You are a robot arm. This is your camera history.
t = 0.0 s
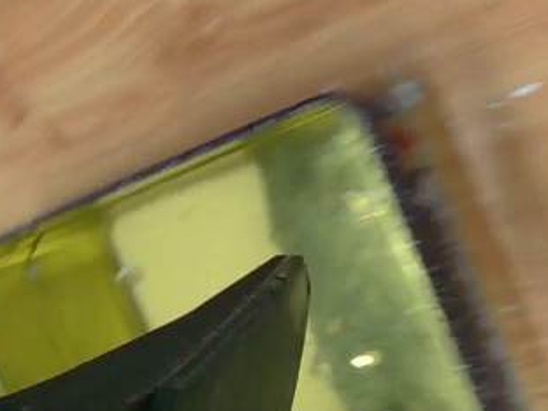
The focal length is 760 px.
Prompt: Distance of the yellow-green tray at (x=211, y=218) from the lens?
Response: 30.0 cm.

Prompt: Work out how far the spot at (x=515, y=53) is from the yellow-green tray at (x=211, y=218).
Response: 12.9 cm.

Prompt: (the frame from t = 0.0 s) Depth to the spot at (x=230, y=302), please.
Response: 12.2 cm.

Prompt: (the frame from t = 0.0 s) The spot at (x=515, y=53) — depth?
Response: 24.8 cm.

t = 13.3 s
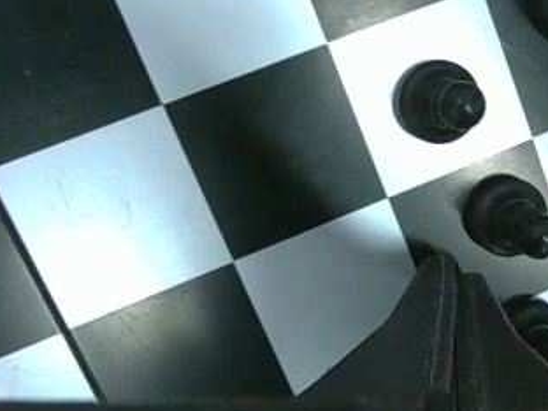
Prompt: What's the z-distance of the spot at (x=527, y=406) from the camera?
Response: 7.7 cm.

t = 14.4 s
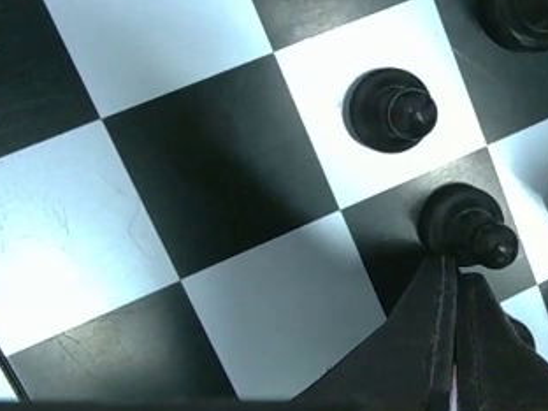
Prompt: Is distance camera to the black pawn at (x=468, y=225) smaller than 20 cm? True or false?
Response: True.

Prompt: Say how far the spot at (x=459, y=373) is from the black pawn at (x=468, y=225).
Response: 4.9 cm.

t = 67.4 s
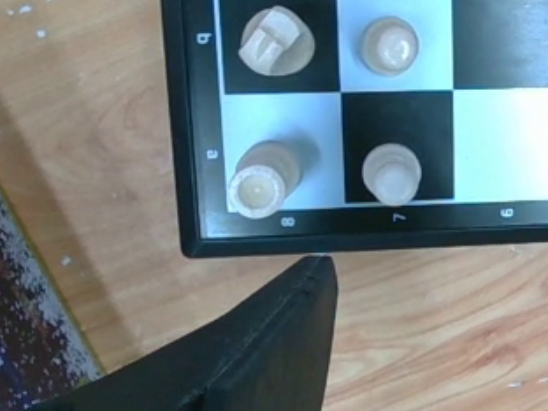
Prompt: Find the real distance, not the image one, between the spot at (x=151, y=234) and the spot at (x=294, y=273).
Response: 11.3 cm.

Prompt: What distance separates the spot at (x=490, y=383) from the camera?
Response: 24.2 cm.

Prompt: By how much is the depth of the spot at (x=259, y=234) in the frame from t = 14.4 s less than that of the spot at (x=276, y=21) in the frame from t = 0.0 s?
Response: 13.6 cm.

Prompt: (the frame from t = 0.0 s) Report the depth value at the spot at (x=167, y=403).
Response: 8.6 cm.

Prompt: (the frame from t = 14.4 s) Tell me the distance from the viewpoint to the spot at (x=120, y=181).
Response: 14.2 cm.

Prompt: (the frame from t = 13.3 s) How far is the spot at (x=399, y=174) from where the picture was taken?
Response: 14.6 cm.

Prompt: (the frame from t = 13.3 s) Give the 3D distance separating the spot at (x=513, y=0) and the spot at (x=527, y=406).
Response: 9.1 cm.

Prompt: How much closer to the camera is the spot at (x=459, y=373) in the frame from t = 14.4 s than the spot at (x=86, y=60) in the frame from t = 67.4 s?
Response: 14.3 cm.

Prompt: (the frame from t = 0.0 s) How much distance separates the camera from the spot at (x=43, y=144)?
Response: 33.0 cm.

